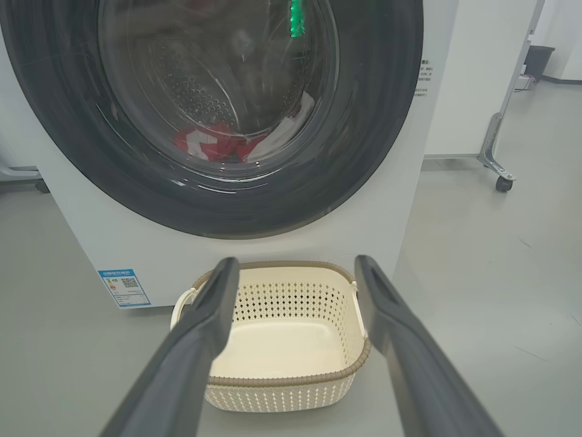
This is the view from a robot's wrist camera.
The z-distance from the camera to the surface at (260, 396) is 35.5 centimetres.
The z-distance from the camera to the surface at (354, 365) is 36.4 centimetres.
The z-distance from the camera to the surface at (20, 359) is 52.1 centimetres.
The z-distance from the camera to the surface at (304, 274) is 53.6 centimetres.
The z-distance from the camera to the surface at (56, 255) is 76.9 centimetres.
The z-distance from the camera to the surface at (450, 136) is 108.4 centimetres.
